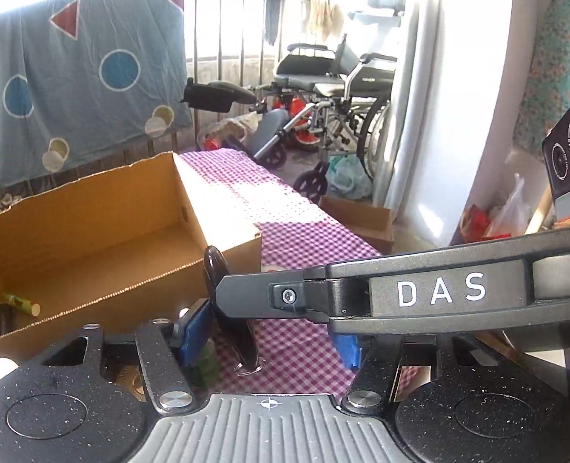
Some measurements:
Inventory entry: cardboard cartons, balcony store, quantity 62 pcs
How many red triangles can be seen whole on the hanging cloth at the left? One
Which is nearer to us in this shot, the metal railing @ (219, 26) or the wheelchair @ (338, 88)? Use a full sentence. Looking at the metal railing @ (219, 26) and the wheelchair @ (338, 88), the camera sits closer to the wheelchair.
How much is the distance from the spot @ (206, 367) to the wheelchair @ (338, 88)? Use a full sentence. The distance of the spot @ (206, 367) from the wheelchair @ (338, 88) is about 1.16 m.
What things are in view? Cardboard boxes, a checked cloth, a wheelchair, a hanging cloth, a railing, plastic bags and a gripper
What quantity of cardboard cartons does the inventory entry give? 62 pcs
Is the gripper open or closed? The gripper is open, with its two fingers apart.
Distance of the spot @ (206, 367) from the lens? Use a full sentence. The camera's distance to the spot @ (206, 367) comes out to 0.23 m.
